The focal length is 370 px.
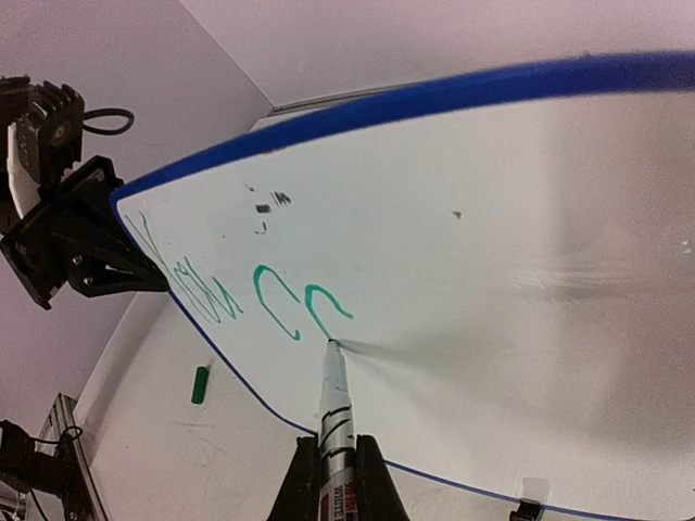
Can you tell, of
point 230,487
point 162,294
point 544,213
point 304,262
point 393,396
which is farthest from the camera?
point 162,294

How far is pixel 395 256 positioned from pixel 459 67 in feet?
1.533

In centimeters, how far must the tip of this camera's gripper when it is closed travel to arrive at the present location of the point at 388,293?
4.4

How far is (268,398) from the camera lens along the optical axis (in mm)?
252

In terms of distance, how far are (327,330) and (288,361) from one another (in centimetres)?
5.5

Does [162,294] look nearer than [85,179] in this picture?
No

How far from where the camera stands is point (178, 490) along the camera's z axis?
319 mm

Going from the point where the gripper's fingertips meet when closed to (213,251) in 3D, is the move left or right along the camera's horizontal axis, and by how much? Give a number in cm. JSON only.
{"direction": "left", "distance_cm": 5.2}

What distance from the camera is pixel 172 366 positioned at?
0.438 m

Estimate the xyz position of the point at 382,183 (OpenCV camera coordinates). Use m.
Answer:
(0.009, -0.016, 0.077)

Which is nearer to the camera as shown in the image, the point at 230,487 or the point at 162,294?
the point at 230,487

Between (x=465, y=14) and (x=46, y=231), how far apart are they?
18.64 inches

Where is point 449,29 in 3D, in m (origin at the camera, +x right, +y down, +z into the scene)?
(0.140, -0.296, 0.402)

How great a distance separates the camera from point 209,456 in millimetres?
324

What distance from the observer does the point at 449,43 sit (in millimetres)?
421

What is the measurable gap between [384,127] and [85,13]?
0.727 meters

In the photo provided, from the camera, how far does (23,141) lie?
0.139m

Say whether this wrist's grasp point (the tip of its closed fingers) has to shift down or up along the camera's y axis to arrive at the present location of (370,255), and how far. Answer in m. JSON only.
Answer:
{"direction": "up", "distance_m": 0.053}

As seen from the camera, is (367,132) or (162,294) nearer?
(367,132)

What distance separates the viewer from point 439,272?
0.282 feet

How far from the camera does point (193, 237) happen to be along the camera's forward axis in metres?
0.146

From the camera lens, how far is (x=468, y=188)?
6.7cm

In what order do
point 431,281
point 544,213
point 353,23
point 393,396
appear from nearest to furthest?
point 544,213
point 431,281
point 393,396
point 353,23

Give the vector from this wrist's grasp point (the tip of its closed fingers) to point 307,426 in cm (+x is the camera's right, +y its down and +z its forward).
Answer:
(-2.5, 6.6, 15.5)

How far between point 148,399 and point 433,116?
50.4 cm

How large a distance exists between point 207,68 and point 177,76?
0.068 m

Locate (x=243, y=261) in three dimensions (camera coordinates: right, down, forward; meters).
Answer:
(-0.035, 0.000, 0.134)
